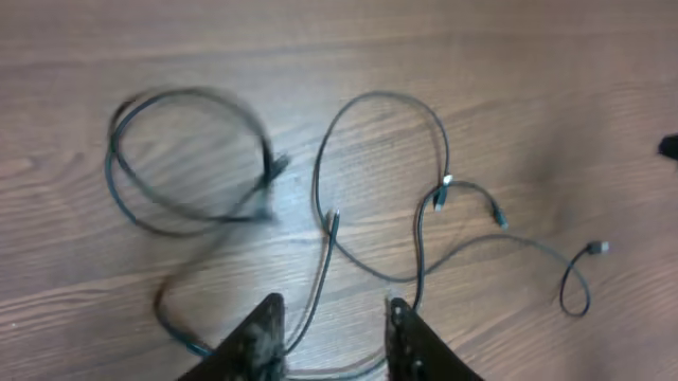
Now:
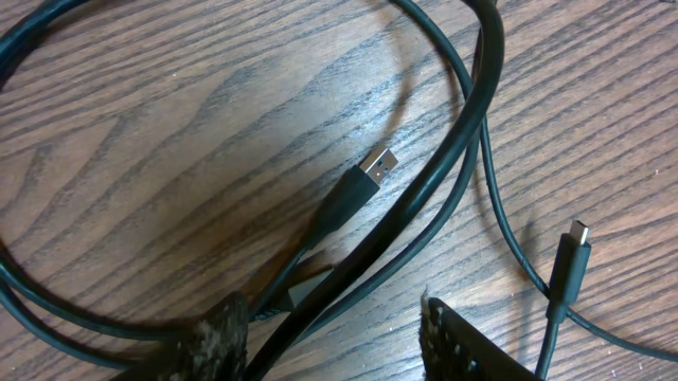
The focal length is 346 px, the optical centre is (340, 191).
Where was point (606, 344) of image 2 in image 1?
[354, 266]
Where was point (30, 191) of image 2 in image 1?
[139, 158]
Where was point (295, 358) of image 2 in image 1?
[230, 247]
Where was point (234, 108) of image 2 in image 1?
[228, 146]
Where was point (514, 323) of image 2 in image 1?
[320, 250]
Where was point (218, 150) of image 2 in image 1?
[219, 160]
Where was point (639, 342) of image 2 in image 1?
[367, 267]
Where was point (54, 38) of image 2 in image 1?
[166, 105]
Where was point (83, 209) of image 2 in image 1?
[158, 170]
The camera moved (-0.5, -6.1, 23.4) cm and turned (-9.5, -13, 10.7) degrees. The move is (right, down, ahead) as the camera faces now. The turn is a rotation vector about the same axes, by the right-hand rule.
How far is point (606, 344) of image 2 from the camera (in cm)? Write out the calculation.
Same point in image 1: (354, 266)
Lens distortion: small
With the camera's turn undone = (354, 266) rotated by (9.5, 13, -10.7) degrees = (442, 198)
Disparity in x = 442 − 606 = -164 px
Pixels from centre = 442 − 340 = 102 px
Depth = (focal length × move right − pixels from centre × move ahead) / disparity = (346 × (-0.5) − 102 × 23.4) / (-164) = (-173 − 2386.8) / (-164) = -2559.8 / (-164) = 15.6 cm
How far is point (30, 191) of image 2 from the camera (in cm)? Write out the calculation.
Same point in image 1: (139, 158)
Lens distortion: small
With the camera's turn undone = (139, 158) rotated by (9.5, 13, -10.7) degrees = (223, 133)
Disparity in x = 223 − 30 = 193 px
Pixels from centre = 223 − 340 = -117 px
Depth = (focal length × move right − pixels from centre × move ahead) / disparity = (346 × (-0.5) − (-117) × 23.4) / 193 = (-173 − (-2737.8)) / 193 = 2564.8 / 193 = 13.3 cm
